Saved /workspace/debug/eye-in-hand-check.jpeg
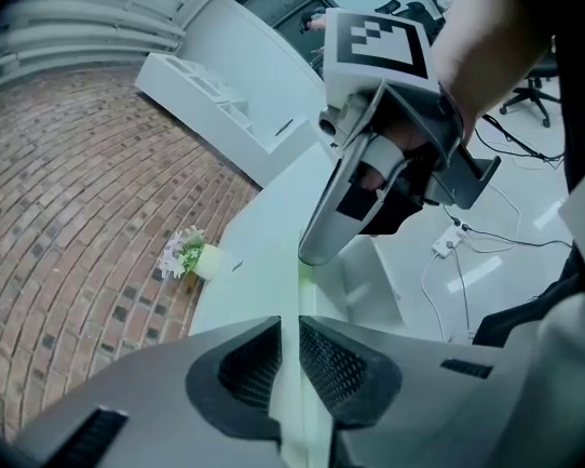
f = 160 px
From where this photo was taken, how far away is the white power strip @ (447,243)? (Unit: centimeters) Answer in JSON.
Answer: {"value_cm": 61.6}
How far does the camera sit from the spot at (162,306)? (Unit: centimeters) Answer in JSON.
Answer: {"value_cm": 44.5}
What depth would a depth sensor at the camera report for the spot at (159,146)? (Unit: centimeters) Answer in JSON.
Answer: {"value_cm": 73.3}
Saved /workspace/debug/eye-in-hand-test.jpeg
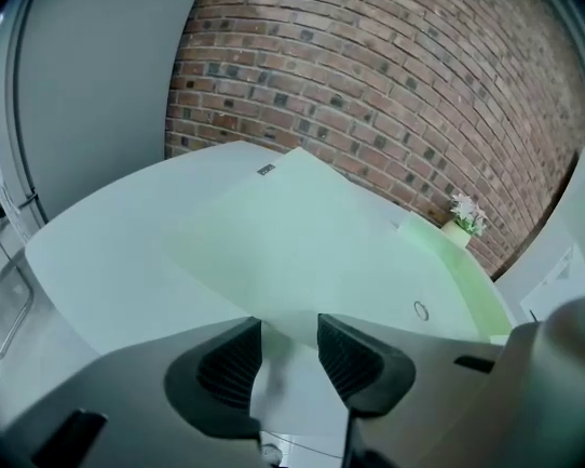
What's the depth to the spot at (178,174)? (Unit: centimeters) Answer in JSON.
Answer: {"value_cm": 23.6}
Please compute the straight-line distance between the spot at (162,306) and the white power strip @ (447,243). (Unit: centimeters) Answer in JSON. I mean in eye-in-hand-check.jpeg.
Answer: {"value_cm": 123.4}
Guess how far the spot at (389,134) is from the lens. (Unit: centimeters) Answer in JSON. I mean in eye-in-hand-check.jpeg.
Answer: {"value_cm": 7.5}
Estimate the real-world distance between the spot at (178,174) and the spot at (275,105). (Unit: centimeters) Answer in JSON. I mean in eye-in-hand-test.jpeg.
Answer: {"value_cm": 42.0}
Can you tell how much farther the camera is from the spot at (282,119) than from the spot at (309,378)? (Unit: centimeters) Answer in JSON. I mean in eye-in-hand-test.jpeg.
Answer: {"value_cm": 39.5}
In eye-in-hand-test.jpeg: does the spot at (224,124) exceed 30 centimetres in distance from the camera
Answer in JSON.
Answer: {"value": true}
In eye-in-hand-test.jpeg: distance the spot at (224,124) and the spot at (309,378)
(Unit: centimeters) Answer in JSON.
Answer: {"value_cm": 70.7}
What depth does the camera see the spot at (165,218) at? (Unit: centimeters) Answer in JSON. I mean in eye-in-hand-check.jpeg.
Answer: {"value_cm": 61.0}
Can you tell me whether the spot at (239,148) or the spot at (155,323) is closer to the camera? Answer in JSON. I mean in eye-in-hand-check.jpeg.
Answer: {"value": "spot at (155,323)"}
